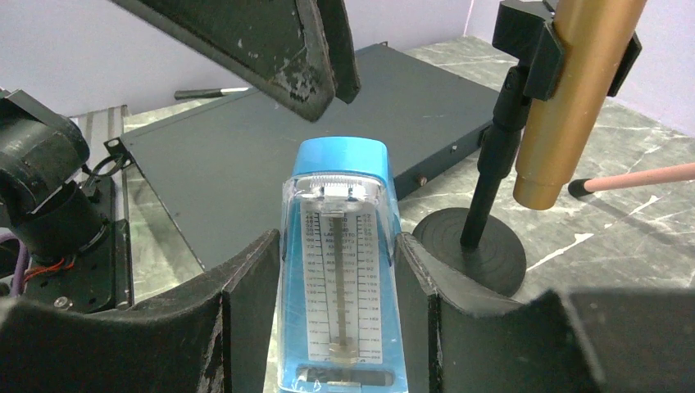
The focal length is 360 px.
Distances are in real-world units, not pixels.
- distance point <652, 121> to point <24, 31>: 0.883 m
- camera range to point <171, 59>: 0.566 m
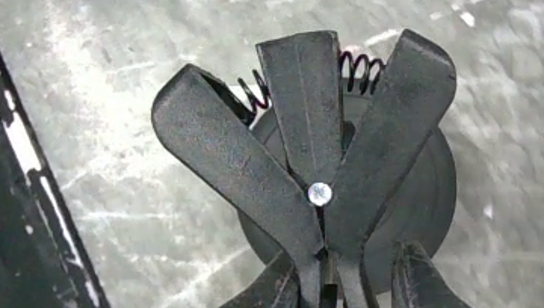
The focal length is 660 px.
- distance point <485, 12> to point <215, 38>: 0.156 m
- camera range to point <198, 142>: 0.120 m
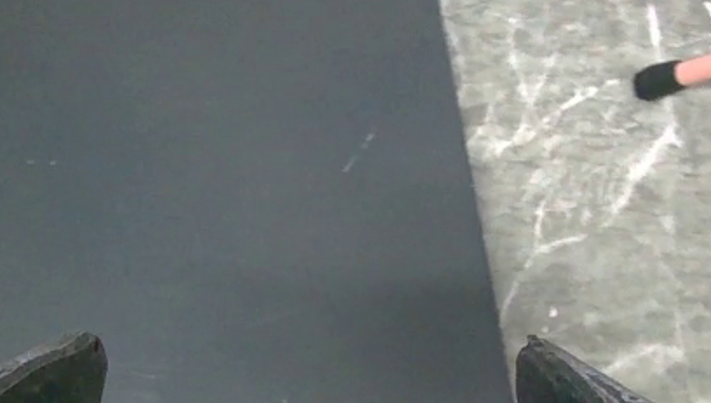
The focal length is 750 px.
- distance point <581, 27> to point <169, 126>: 0.261 m
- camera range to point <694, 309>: 0.393 m
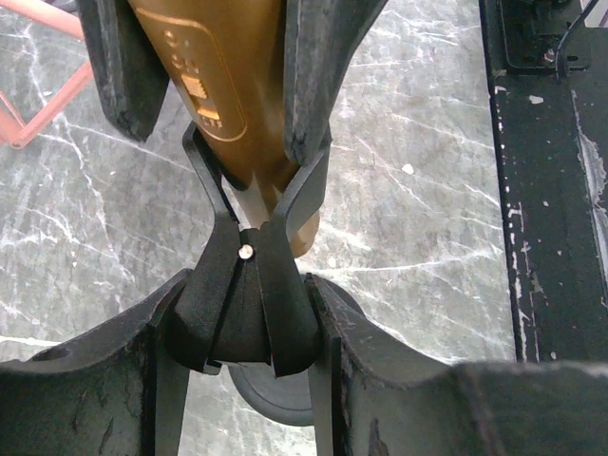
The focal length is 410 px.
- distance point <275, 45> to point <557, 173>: 0.344 m
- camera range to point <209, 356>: 0.096 m
